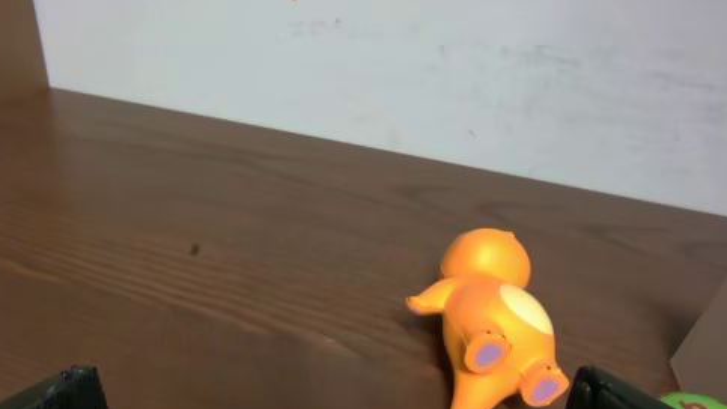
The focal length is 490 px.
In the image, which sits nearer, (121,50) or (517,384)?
(517,384)

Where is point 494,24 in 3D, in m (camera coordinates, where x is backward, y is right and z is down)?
(-0.549, 0.141, -0.196)

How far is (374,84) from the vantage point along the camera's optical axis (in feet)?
1.97

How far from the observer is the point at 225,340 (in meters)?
0.32

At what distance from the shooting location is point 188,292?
1.169 feet

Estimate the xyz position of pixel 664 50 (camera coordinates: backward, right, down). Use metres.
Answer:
(-0.535, 0.312, -0.160)

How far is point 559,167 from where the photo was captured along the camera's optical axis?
612 millimetres

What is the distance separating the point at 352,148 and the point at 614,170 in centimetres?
31.5

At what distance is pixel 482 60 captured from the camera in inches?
22.37

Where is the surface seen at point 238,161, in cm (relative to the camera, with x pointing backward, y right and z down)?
(-55.3, -14.4, -4.9)

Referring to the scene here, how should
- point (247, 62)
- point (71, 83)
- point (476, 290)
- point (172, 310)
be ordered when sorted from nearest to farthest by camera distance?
1. point (476, 290)
2. point (172, 310)
3. point (247, 62)
4. point (71, 83)

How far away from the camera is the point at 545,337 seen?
0.28 m

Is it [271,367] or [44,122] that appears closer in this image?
[271,367]

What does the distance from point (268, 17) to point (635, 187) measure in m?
0.48

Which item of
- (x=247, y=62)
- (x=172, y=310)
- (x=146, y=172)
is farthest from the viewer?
(x=247, y=62)

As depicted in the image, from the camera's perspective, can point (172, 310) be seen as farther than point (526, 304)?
Yes

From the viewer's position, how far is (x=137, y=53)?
0.63 m

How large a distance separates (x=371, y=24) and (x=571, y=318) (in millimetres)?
376

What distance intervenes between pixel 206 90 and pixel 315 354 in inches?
17.31

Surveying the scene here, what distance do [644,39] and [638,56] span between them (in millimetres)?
17

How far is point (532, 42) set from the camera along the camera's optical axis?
55.1 centimetres

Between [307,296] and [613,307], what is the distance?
0.836ft

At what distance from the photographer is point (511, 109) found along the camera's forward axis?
0.59m
